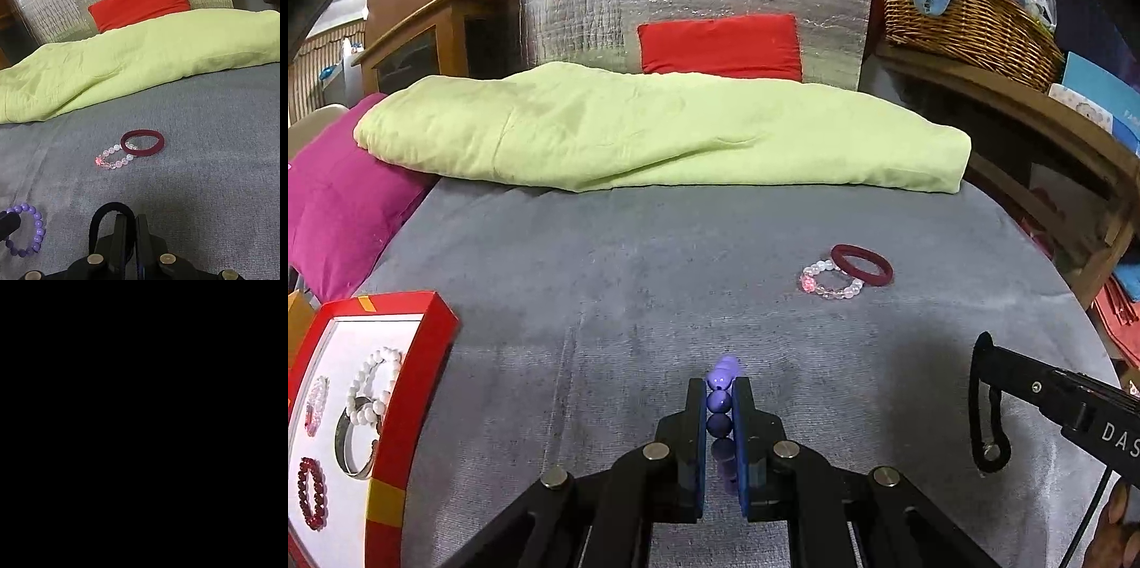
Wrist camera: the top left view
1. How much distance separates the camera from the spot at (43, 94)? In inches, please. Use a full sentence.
In this image, the depth of the spot at (43, 94) is roughly 15.5 inches.
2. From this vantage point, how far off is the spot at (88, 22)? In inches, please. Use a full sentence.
Seen from the camera, the spot at (88, 22) lies at a depth of 32.5 inches.
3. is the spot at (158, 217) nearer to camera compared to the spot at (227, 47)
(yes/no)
yes
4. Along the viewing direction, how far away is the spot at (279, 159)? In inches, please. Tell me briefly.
The spot at (279, 159) is at a depth of 6.6 inches.
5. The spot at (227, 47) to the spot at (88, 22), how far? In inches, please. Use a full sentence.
The straight-line distance between the spot at (227, 47) and the spot at (88, 22) is 30.4 inches.
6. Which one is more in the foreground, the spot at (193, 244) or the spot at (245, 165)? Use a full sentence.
When the spot at (193, 244) and the spot at (245, 165) are compared by distance to the camera, the closer is the spot at (193, 244).
